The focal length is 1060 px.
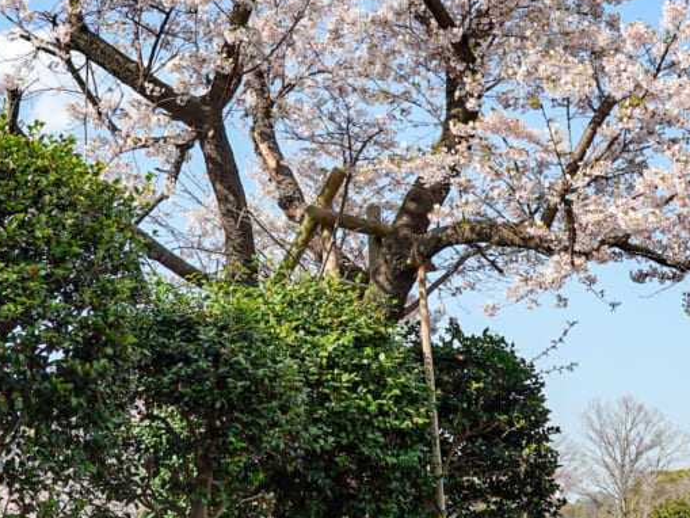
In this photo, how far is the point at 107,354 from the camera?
6202 millimetres

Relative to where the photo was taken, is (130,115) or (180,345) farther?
(130,115)

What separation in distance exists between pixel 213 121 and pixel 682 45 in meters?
4.84

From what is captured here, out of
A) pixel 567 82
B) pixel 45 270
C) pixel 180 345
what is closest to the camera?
pixel 45 270

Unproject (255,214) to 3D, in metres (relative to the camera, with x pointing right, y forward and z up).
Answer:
(-0.99, 11.89, 0.50)

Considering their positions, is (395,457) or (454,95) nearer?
(395,457)

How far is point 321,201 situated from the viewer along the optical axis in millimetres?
10665

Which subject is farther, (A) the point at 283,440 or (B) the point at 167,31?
(B) the point at 167,31

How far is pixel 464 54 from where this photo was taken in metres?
11.3

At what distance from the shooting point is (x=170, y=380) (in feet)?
22.3

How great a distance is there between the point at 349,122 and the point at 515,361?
13.6 feet

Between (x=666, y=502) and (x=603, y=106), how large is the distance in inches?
367

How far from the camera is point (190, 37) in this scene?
37.6 feet

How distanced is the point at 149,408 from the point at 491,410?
168 inches

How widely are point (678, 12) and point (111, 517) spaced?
706cm

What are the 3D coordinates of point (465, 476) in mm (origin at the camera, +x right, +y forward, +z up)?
(1213, 10699, -2166)

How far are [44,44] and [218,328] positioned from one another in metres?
5.03

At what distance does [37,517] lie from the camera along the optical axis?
6177mm

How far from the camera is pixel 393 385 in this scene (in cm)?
837

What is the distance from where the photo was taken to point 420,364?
9.36m

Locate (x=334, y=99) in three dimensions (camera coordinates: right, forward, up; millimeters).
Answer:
(-126, 12695, 1919)

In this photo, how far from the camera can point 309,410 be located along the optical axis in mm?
7701

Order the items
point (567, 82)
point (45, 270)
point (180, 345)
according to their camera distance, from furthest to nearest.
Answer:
point (567, 82)
point (180, 345)
point (45, 270)
